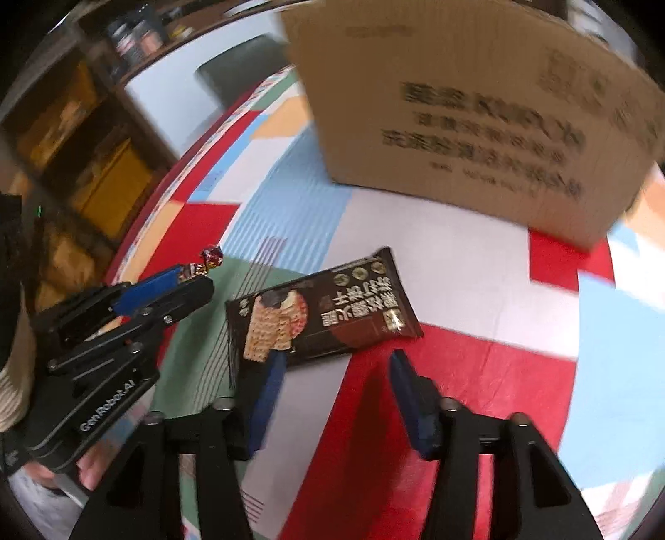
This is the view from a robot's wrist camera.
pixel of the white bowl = White bowl not visible
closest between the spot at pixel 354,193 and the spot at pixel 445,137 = The spot at pixel 445,137
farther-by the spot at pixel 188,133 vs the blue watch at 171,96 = Can't see any blue watch
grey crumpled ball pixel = Grey crumpled ball not visible
